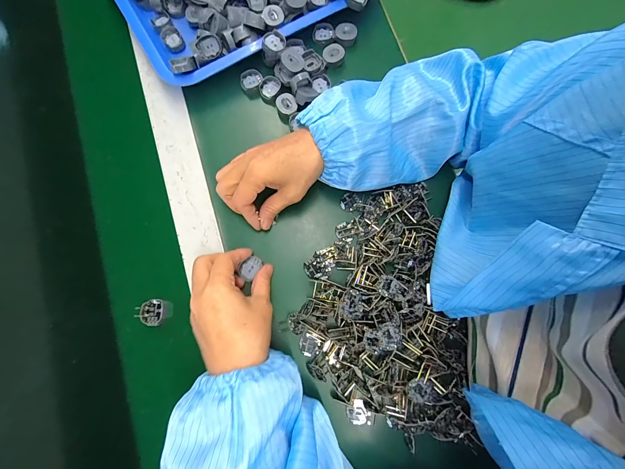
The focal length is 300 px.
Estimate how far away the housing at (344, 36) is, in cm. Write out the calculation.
Edge pixels: (346, 22), (346, 47)
Physical size ≈ 3.4 cm
Size in the image = 47 − 22 = 25 px
Depth = focal length × physical size ÷ size in the image = 300 × 3.4 ÷ 25 = 40.8 cm
